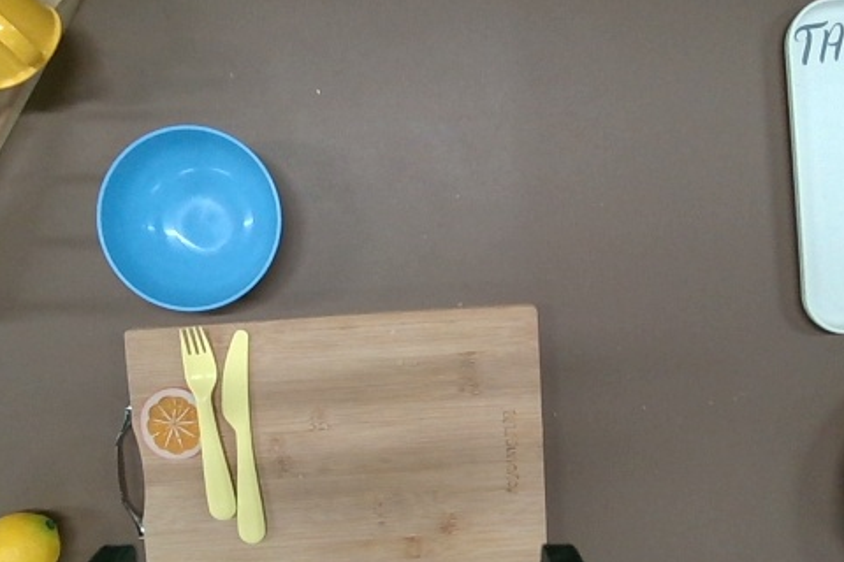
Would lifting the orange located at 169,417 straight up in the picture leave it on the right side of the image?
No

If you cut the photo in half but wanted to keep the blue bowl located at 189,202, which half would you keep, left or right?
Left

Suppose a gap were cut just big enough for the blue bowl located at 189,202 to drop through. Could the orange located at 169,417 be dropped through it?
Yes

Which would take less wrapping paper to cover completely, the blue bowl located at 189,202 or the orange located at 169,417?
The orange

